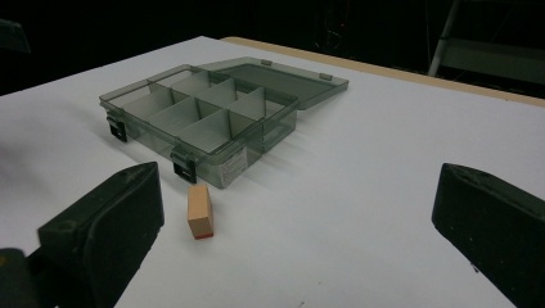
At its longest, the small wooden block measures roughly 0.04m.
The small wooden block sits 0.21m from the camera.
